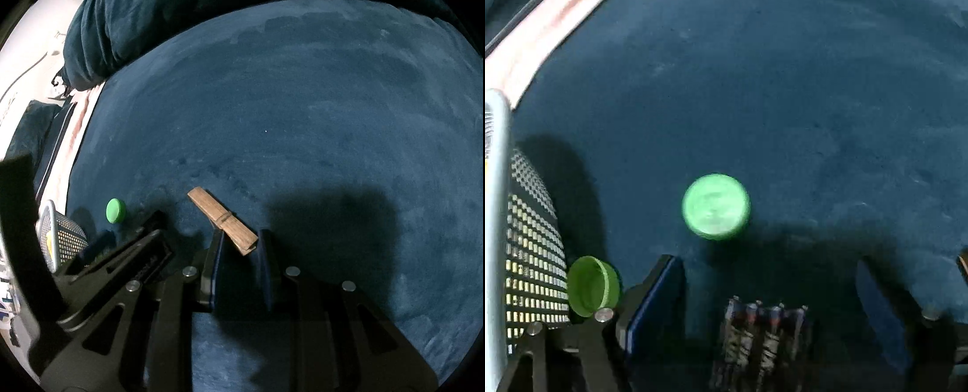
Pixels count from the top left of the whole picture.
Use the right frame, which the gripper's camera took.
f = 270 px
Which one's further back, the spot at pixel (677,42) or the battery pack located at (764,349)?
The spot at pixel (677,42).
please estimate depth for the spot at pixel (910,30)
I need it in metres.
Roughly 0.15 m.
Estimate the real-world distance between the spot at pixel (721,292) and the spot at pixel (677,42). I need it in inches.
That's roughly 7 in.
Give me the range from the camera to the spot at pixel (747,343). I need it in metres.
Roughly 0.10 m from the viewpoint.
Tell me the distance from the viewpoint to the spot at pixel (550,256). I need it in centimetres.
11 cm, roughly.
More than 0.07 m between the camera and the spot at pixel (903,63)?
yes
